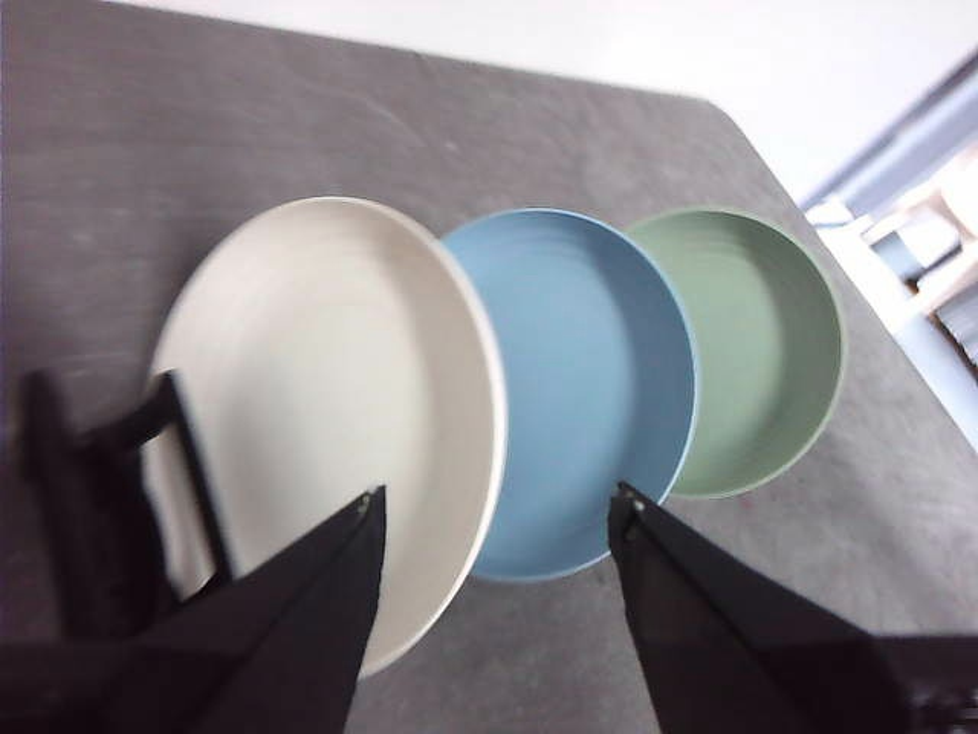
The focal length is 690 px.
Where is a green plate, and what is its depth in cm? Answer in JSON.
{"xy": [761, 309], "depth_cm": 47.1}
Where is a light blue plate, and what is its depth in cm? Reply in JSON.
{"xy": [596, 347], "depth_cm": 38.3}
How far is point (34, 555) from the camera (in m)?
0.317
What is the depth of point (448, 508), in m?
0.268
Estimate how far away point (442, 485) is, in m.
0.276
